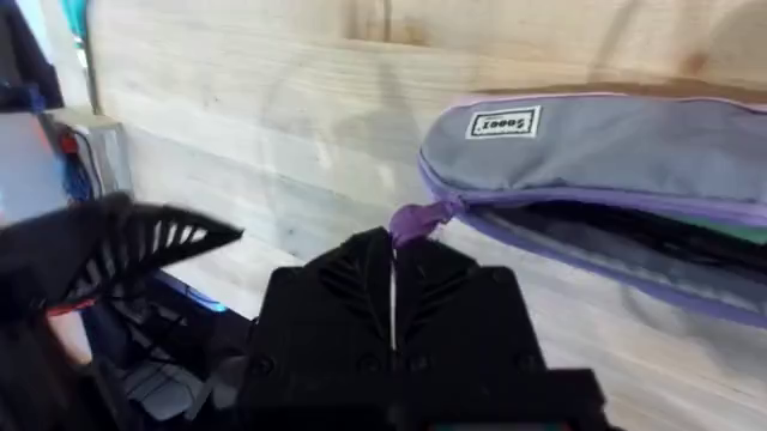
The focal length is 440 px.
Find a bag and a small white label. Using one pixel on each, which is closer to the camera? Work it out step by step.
Bag: at (611, 180), depth ≈ 19.7 cm
Small white label: at (505, 123), depth ≈ 24.3 cm
Comparison: 19.7 < 24.3
Closer to the camera: bag
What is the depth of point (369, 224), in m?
0.40
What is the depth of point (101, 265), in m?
0.20
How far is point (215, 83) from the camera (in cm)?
45.8
